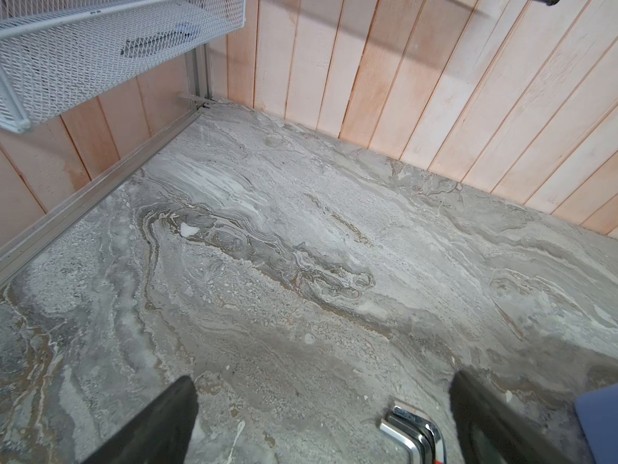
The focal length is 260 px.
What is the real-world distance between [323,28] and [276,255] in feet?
1.250

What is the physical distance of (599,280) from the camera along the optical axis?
40.7 centimetres

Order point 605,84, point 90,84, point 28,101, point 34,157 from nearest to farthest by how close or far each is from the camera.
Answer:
point 28,101 → point 90,84 → point 34,157 → point 605,84

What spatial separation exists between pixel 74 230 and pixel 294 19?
0.435 meters

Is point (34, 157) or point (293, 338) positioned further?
point (34, 157)

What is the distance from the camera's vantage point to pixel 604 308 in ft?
1.208

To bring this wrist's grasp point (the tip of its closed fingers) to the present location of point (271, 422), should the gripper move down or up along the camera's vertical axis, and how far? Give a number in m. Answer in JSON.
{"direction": "down", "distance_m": 0.091}

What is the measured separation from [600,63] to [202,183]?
62.9 cm

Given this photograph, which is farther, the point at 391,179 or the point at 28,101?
the point at 391,179

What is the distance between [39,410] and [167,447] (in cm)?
19.4

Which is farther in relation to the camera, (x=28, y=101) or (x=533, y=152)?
(x=533, y=152)

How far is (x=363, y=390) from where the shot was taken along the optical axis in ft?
0.776

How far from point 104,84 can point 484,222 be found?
0.531 meters

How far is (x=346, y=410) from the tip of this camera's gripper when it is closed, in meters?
0.164

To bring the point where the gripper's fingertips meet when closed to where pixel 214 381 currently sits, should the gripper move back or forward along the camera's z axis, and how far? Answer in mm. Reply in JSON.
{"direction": "forward", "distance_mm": 128}

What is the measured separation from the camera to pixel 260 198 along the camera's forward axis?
14.52 inches

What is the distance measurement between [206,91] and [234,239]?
1.242 feet

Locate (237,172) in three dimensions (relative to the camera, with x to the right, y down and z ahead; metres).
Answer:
(-0.104, -0.081, 0.394)

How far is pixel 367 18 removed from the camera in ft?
1.406

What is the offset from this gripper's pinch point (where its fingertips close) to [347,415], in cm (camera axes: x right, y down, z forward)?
(2.9, 9.6, 12.9)

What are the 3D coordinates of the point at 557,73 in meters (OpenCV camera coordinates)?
(0.404, -0.241, 0.407)

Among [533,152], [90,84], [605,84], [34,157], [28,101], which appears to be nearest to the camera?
[28,101]

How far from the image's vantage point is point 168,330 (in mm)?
240

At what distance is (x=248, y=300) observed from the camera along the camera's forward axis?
0.892 feet

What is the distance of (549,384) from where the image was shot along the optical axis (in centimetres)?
27.4

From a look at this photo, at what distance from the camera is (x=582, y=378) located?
287mm

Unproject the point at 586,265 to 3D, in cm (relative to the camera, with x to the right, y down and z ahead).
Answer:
(48.7, 5.4, 42.7)
